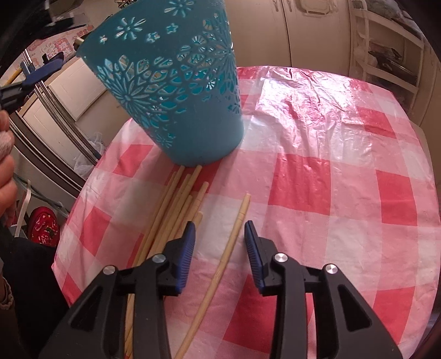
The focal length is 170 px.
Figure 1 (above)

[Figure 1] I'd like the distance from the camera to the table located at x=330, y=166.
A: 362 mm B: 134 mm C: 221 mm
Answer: B
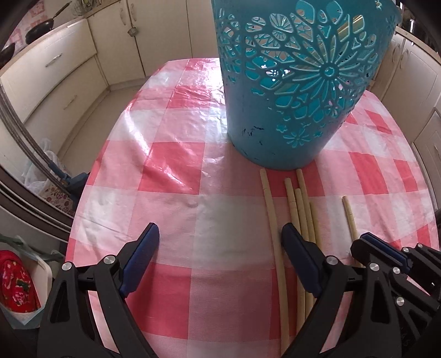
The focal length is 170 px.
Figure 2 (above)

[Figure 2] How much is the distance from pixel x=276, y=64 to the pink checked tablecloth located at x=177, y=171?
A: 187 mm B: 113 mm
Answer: B
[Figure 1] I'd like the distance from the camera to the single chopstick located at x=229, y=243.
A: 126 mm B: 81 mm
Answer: A
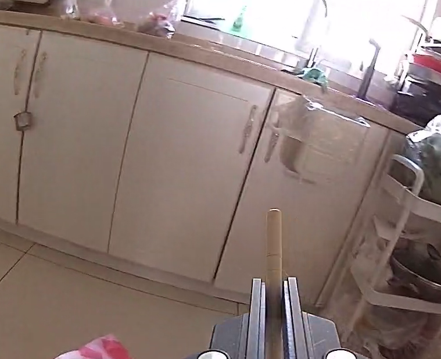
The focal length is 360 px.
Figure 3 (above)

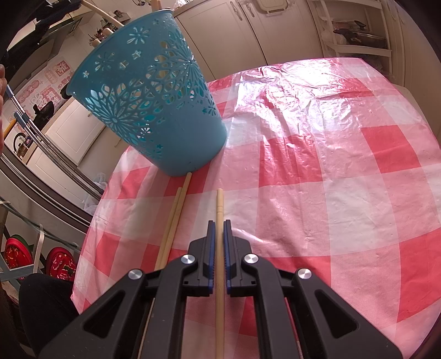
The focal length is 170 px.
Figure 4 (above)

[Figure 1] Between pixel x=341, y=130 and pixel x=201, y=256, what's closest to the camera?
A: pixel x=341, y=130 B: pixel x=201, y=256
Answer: B
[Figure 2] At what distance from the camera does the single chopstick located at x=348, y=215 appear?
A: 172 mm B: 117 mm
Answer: B
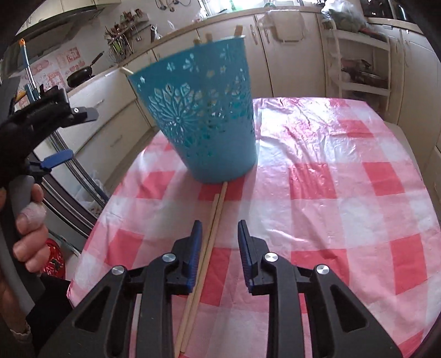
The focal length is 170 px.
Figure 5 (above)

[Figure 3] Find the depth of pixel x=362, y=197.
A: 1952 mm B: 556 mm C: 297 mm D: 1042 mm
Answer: D
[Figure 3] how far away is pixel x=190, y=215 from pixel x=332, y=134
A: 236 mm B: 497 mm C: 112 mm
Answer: B
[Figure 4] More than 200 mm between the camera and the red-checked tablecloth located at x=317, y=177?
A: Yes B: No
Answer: B
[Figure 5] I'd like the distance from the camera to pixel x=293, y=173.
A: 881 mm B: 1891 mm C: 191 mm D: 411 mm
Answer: C
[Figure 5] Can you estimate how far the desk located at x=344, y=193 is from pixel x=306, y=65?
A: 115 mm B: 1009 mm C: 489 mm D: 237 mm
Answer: B
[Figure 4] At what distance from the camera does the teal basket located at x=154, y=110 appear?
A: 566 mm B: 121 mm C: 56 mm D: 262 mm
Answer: B
